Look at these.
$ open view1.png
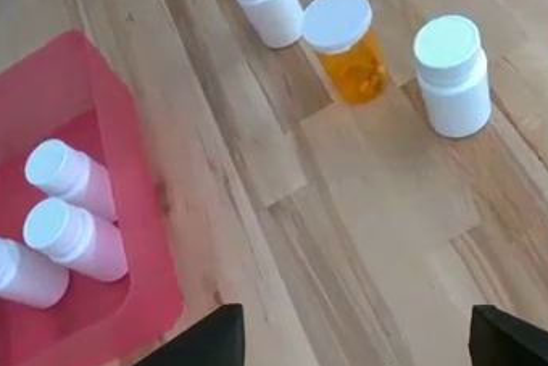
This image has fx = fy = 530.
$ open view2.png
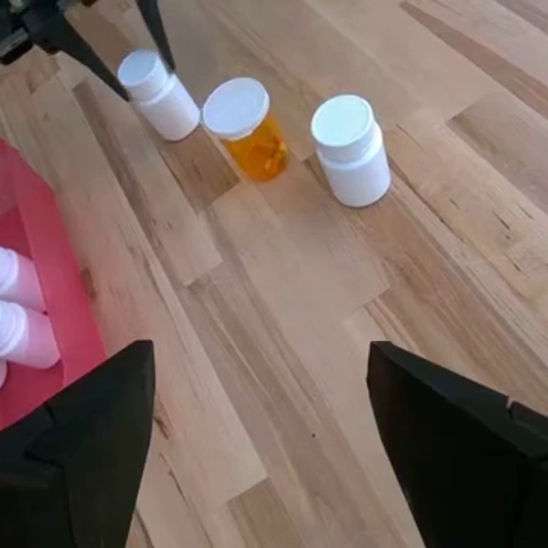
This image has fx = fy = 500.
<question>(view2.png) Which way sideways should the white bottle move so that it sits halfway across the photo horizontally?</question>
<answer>right</answer>
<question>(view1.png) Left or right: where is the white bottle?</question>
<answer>right</answer>
